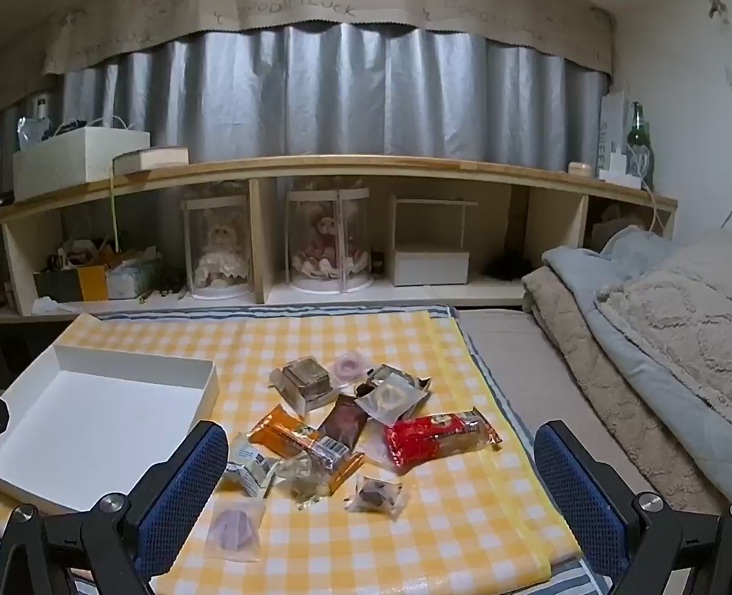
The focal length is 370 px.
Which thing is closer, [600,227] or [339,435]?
[339,435]

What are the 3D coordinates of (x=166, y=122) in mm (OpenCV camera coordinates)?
(-527, -465, 798)

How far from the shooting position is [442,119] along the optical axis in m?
0.875

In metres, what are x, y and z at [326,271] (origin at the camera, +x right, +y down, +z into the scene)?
(-0.081, -0.054, 0.763)

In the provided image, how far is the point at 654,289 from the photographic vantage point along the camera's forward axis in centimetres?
47.0

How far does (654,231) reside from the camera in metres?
0.719

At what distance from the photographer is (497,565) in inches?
9.41

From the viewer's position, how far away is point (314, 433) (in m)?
0.389

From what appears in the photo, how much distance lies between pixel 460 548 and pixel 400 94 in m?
0.957

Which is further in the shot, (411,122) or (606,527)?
(411,122)

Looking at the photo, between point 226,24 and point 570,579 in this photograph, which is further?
point 226,24

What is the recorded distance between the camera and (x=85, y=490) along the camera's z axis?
10.95 inches

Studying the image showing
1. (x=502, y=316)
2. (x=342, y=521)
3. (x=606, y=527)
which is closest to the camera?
(x=606, y=527)

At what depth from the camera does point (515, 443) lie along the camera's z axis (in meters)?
0.392

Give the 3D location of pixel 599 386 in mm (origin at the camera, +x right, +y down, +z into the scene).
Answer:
(350, 129, 465)

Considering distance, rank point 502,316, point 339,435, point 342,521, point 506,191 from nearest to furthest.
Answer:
point 342,521 < point 339,435 < point 502,316 < point 506,191

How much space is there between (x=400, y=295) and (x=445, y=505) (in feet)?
1.557

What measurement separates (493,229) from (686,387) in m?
0.675

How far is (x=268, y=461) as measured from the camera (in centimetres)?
35.7

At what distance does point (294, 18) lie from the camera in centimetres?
73.8

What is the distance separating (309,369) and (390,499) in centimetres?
21.7

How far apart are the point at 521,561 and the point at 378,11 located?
43.17 inches

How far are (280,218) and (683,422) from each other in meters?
0.815
